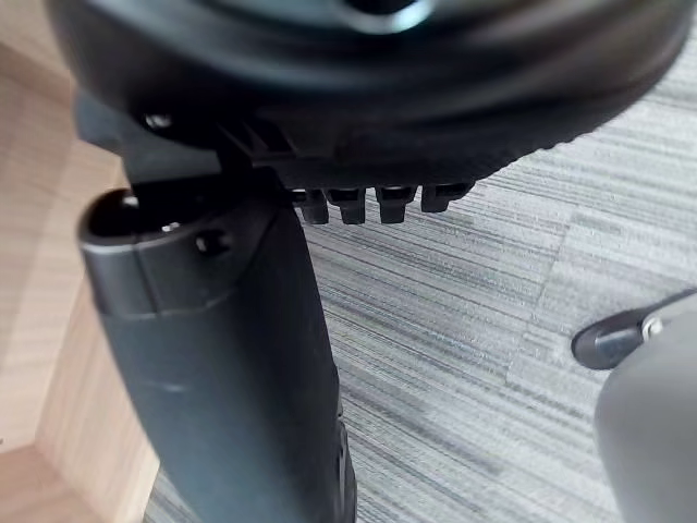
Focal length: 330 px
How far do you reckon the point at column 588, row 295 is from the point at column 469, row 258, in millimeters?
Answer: 176 millimeters
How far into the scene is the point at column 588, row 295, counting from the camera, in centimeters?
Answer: 48.7 centimeters
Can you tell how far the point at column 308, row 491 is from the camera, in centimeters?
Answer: 7.0 centimeters
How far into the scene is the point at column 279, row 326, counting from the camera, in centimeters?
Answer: 5.9 centimeters
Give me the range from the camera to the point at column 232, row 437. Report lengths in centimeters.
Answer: 5.6 centimeters
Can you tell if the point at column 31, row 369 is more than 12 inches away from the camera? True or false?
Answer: true
